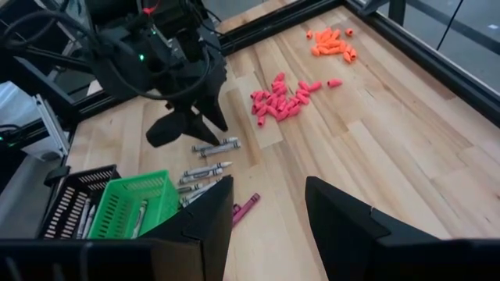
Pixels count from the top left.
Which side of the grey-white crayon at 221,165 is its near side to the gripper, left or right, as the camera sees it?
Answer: right
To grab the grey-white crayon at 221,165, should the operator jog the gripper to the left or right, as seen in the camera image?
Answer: left
